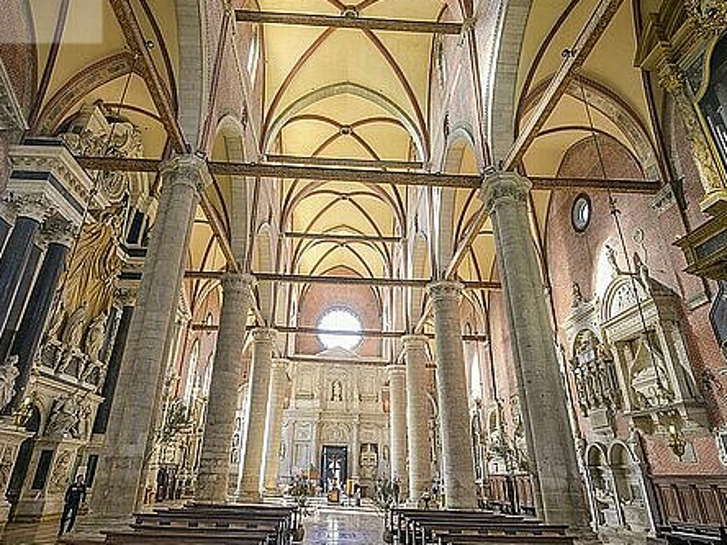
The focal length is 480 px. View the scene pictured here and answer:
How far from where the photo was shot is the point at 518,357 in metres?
8.61

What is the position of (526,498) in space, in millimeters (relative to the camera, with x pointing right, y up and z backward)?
(5798, -8040, -17742)

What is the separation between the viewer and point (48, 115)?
1070 centimetres

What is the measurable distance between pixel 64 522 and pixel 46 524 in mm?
3034

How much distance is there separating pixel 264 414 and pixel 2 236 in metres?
10.8

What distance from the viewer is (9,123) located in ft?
32.0

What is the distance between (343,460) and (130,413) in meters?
25.8

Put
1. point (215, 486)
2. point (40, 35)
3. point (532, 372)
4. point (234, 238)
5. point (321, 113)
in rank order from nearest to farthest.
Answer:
point (532, 372) → point (40, 35) → point (215, 486) → point (234, 238) → point (321, 113)

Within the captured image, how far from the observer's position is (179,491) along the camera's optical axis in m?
22.5

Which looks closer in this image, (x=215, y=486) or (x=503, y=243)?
(x=503, y=243)

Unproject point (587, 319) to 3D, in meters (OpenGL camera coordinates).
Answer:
(6.44, -1.35, -14.16)

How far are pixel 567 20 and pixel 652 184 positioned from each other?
4063mm

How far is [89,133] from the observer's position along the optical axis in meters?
11.4

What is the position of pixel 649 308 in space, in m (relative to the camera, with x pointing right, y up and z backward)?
(6.38, -0.78, -11.00)

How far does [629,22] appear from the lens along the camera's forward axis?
34.6 ft

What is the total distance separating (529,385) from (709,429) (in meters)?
4.35

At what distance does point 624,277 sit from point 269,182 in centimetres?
1279

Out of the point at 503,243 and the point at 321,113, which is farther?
the point at 321,113

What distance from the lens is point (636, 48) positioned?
10650 millimetres

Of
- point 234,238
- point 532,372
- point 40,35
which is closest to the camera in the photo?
point 532,372

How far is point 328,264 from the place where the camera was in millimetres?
33254

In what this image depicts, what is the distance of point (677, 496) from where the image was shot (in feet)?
34.8
